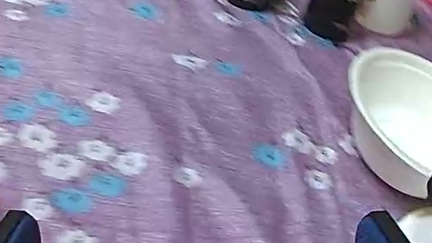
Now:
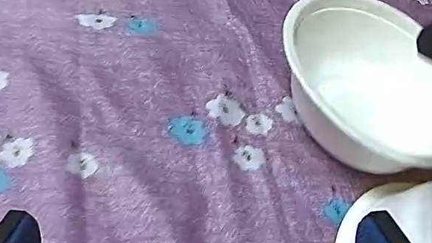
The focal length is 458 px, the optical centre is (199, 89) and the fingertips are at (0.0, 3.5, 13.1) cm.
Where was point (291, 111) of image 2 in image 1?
[351, 146]
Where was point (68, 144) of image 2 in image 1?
[173, 159]
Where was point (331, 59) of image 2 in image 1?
[385, 106]
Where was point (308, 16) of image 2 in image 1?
[368, 69]
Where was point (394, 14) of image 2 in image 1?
out of view
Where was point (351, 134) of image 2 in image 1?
[406, 161]
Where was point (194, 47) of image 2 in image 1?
[270, 89]
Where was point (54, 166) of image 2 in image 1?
[164, 176]
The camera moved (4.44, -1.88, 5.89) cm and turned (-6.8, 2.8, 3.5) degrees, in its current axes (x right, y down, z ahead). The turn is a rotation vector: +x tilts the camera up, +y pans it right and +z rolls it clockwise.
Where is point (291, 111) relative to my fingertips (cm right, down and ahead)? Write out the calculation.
Same point in image 1: (351, 146)
Lens distortion: too large to triangulate
Depth: about 30.4 cm
Right of the camera = (x - centre x) * depth / focal length = (291 - 199) * 30.4 / 458 = 6.1 cm
Down from the camera = (y - centre y) * depth / focal length = (111 - 89) * 30.4 / 458 = 1.5 cm
From the fingertips = (right, down, depth) - fingertips = (6.1, 1.5, 30.4) - (0.0, 3.5, 13.1) = (6.1, -2.0, 17.3) cm
Between the fingers? no
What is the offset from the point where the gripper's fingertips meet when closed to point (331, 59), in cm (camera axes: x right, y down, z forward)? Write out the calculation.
Same point in image 1: (385, 106)
Lens distortion: too large to triangulate
Depth: about 33.6 cm
Right of the camera: about 10.0 cm
Down from the camera: about -2.3 cm
From the fingertips = (right, down, depth) - fingertips = (10.0, -2.3, 33.6) - (0.0, 3.5, 13.1) = (10.0, -5.8, 20.5) cm
Between the fingers? no
